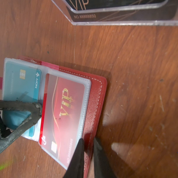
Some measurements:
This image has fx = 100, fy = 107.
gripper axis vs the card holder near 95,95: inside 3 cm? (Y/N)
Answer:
N.
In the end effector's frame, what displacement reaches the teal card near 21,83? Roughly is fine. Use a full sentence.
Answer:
In gripper coordinates, the offset from the fingertips to the teal card near 21,83 is 9 cm to the left, 3 cm up and 6 cm forward.
